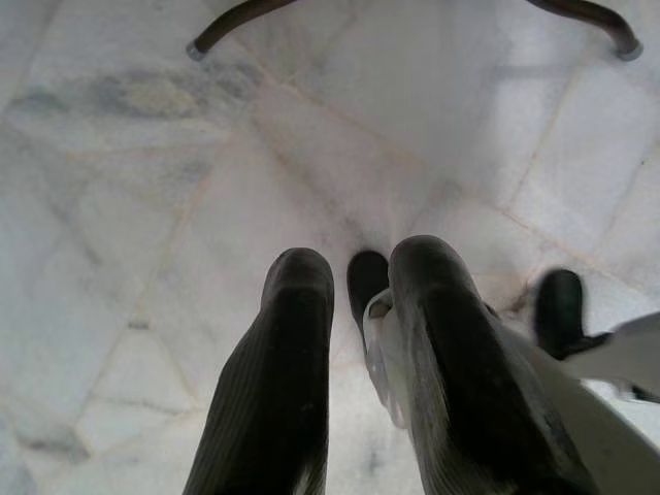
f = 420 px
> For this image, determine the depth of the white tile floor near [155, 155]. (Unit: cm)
65.5 centimeters
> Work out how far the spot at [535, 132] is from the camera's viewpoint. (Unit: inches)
25.2 inches
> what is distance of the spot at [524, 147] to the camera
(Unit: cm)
63.9 centimeters
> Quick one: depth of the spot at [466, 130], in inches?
25.3 inches
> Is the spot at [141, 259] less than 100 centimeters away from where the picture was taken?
Yes
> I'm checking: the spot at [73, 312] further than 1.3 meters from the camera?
No
